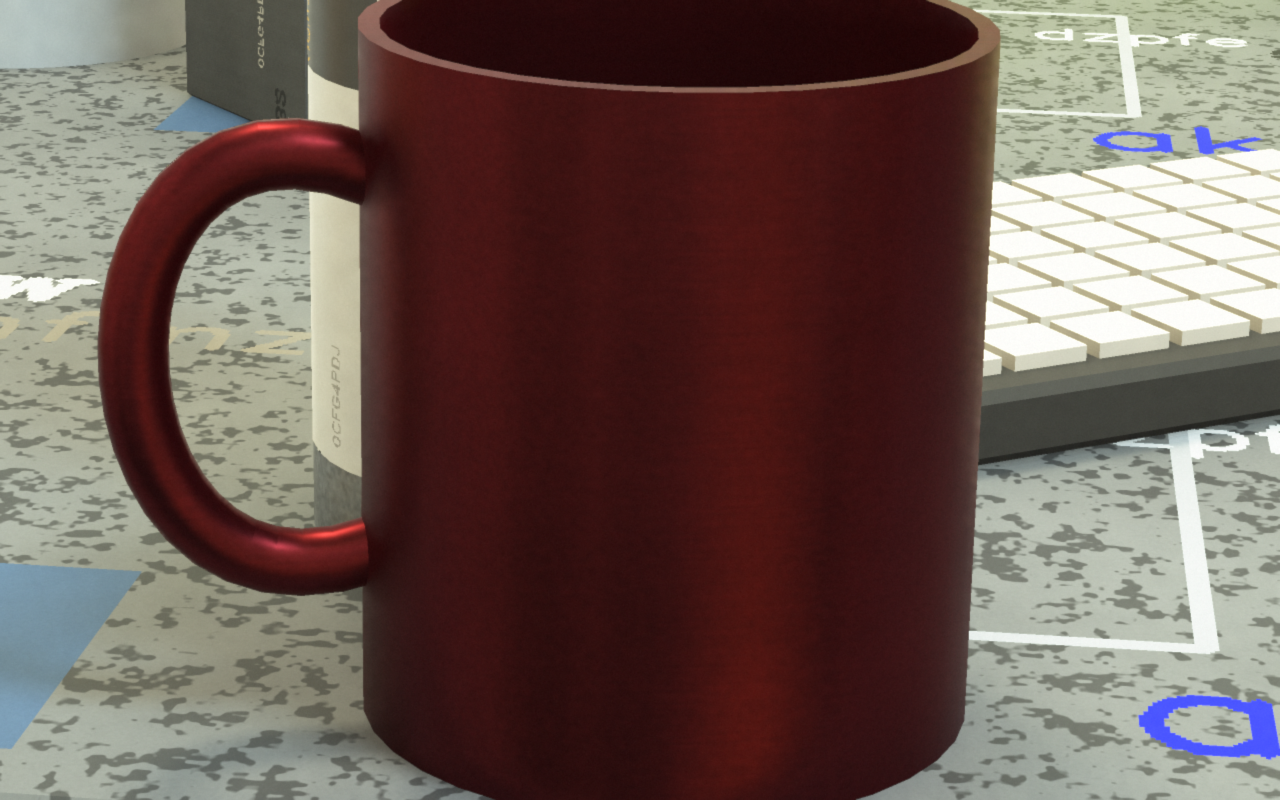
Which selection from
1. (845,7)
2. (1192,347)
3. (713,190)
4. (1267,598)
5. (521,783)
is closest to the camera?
(713,190)

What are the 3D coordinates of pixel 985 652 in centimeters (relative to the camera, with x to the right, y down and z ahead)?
(5.3, 3.9, 50.2)

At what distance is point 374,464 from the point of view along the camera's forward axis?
1.494ft

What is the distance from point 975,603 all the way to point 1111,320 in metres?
0.112

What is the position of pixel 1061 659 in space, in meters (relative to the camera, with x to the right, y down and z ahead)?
(0.065, 0.040, 0.500)

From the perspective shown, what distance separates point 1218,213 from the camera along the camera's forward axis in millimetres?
696

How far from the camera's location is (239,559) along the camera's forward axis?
46.0 centimetres

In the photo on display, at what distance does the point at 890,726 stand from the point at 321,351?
132mm

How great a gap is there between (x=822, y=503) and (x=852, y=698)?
0.030 meters

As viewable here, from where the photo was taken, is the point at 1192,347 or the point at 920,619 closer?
the point at 920,619

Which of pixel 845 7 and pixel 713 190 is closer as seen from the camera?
pixel 713 190

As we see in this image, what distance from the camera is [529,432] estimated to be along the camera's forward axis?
42.9cm

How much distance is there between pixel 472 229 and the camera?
42.5cm

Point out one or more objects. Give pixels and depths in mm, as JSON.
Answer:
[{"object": "mug", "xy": [628, 386], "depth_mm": 423}]

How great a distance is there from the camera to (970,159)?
0.437 metres

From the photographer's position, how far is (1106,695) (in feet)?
1.597

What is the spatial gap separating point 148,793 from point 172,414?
53 mm

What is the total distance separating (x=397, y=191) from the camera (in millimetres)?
435
